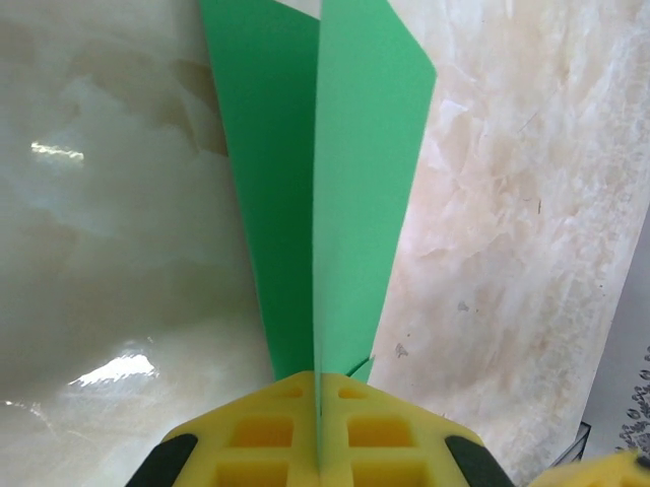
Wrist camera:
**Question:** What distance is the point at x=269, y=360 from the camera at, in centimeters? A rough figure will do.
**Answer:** roughly 13cm

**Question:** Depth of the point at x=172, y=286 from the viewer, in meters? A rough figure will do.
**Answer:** roughly 0.10m

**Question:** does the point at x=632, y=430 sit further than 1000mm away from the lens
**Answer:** no

